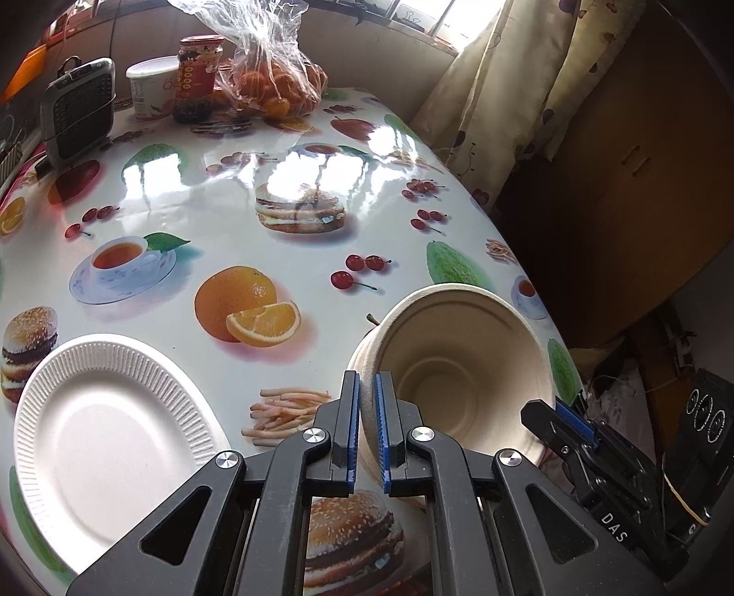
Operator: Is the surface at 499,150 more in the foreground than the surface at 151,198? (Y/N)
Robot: N
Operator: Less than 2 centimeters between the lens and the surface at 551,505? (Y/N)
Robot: N
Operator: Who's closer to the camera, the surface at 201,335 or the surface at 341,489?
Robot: The surface at 341,489 is closer to the camera.
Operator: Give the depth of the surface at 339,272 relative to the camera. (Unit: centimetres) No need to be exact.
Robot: Looks like 25 centimeters.
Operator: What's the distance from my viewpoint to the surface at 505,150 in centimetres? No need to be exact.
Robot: Approximately 50 centimeters.
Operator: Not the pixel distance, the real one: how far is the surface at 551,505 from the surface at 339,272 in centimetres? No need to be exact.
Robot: Roughly 23 centimeters in a straight line.
